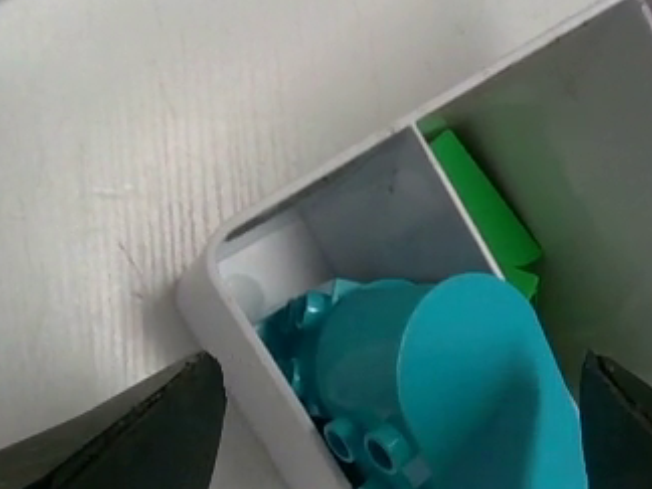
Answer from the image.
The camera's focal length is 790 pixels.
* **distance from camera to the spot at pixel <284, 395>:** 170 millimetres.
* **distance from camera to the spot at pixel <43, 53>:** 237 millimetres.
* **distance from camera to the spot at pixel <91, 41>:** 242 millimetres.
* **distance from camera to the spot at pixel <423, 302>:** 147 millimetres.
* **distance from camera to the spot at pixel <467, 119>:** 229 millimetres.
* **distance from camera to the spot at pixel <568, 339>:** 238 millimetres.
